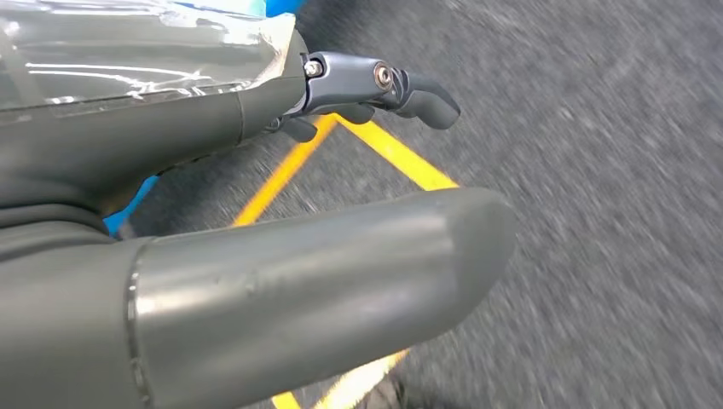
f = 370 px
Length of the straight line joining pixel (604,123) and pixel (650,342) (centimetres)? They're about 15.4 cm apart.
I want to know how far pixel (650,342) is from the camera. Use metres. Its depth is about 0.230 m.
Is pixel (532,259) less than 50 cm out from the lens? yes
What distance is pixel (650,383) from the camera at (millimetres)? Pixel (650,383) sits about 224 mm away.
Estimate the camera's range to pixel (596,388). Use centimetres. Roughly 23.4 cm from the viewpoint.
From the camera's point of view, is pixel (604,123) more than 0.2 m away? yes
